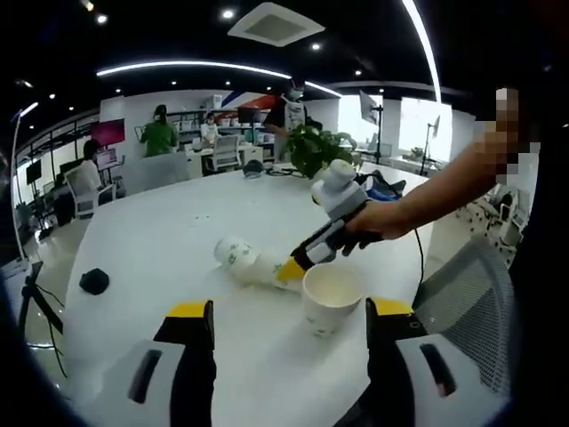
pixel column 255, row 101 distance to camera (metres):
5.57
pixel column 186, row 72 distance to camera (metres):
3.16
pixel column 364, row 128 distance to camera (metres):
4.93
